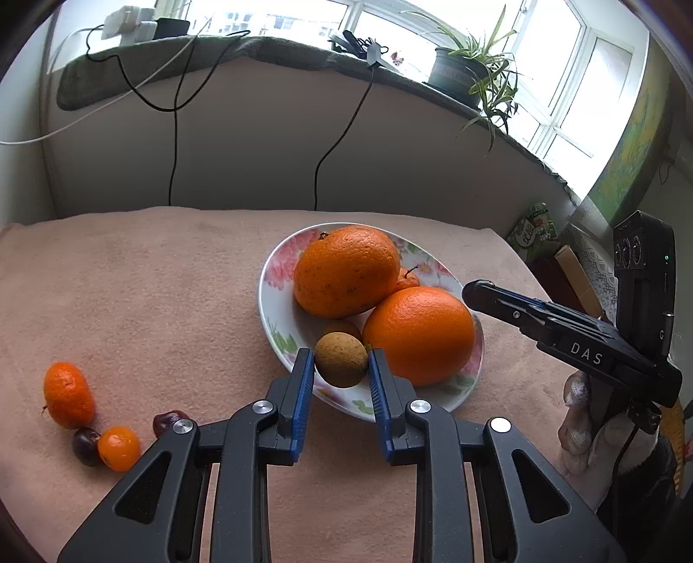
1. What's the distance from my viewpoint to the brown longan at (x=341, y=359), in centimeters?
The camera is 11.2 centimetres from the brown longan at (x=341, y=359).
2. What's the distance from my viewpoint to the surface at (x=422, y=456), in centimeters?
The camera is 6.3 centimetres from the surface at (x=422, y=456).
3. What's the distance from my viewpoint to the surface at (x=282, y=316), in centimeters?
The camera is 16.5 centimetres from the surface at (x=282, y=316).
